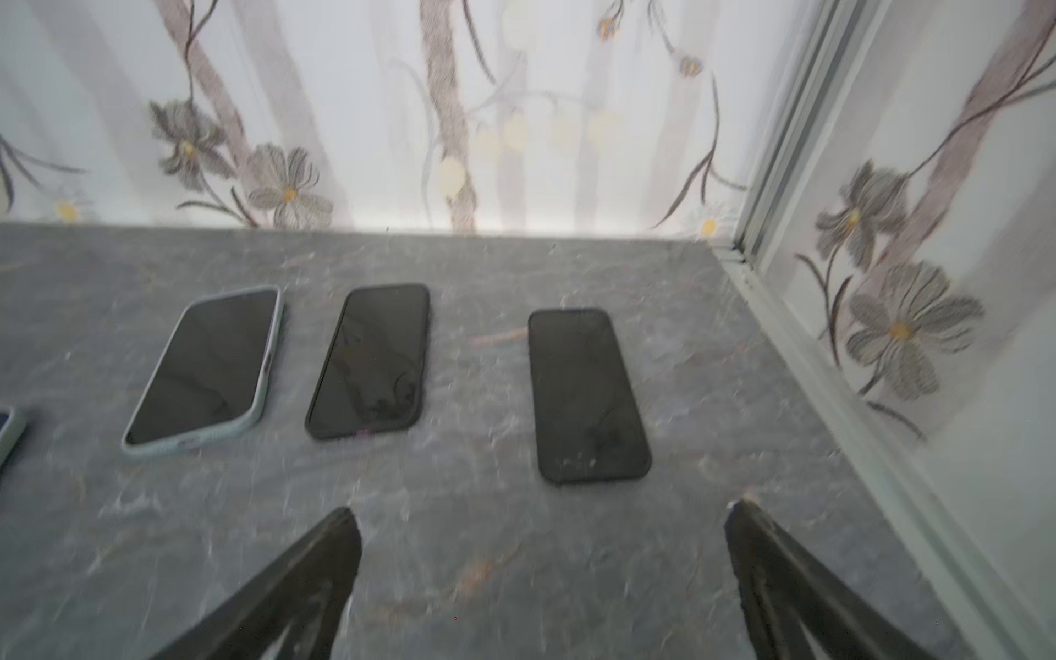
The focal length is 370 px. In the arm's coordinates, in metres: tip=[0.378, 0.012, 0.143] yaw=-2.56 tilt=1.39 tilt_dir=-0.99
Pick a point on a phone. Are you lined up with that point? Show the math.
Phone: at (368, 390)
Where the gripper would land if lowered vertically: below the image
Gap right in the image ≈ -0.122 m
Gap up in the image ≈ 0.141 m
Image right, in the arm's axes = (cos(yaw), sin(yaw)) = (cos(-2.56), sin(-2.56)) = (-0.836, -0.549)
Image up, in the arm's axes = (-sin(yaw), cos(yaw)) = (0.549, -0.836)
Move = gap right × image right + gap up × image up = -0.122 × (-0.836, -0.549) + 0.141 × (0.549, -0.836) = (0.179, -0.051) m
Goal = tip + move = (0.378, 0.012) + (0.179, -0.051) = (0.557, -0.039) m
Length of the move = √(0.179² + (-0.051)²) = 0.186 m
Lined up (within 0.02 m)? 0.186 ≥ 0.02, so no
